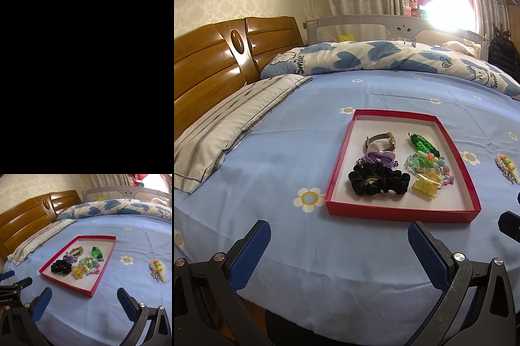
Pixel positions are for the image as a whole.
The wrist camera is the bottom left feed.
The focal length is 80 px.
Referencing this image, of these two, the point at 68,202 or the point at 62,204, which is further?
the point at 68,202

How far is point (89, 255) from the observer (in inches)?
12.34

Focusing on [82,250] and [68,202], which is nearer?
[82,250]

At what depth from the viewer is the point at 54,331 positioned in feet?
0.388

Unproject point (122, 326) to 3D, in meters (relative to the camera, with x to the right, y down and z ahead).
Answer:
(0.071, 0.124, 0.104)

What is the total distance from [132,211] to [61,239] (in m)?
0.754

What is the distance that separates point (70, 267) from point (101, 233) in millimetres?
302

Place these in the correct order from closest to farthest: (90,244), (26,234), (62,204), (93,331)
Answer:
(93,331)
(90,244)
(26,234)
(62,204)

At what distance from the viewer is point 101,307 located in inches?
5.93

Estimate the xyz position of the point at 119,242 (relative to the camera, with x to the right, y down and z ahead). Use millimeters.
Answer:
(151, -82, 345)

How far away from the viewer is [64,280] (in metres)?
0.239

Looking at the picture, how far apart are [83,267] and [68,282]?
61mm

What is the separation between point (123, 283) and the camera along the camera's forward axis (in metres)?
0.187

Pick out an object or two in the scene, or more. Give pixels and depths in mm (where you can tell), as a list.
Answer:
- shallow red box [67,284]: 186 mm
- green braided band [97,253]
- black scrunchie [61,268]: 255 mm
- gold watch [78,250]
- pearl hair comb [160,270]

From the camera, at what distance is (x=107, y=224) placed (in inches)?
21.94

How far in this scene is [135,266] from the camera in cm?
21.9

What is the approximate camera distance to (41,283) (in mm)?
244

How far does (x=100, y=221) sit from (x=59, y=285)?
0.633 m
